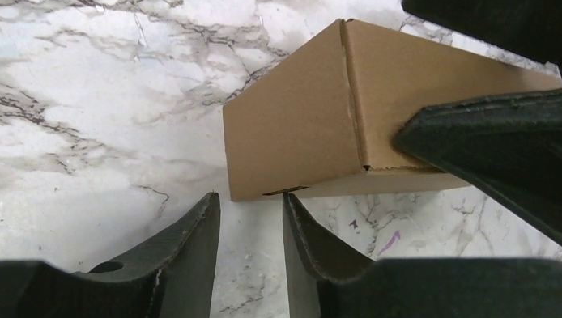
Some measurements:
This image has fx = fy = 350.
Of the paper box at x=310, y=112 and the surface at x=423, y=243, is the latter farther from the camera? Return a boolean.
true
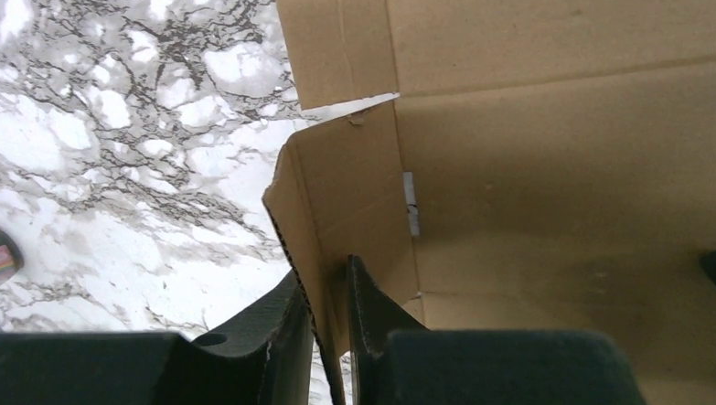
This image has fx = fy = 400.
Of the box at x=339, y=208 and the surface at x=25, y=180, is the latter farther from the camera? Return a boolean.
true
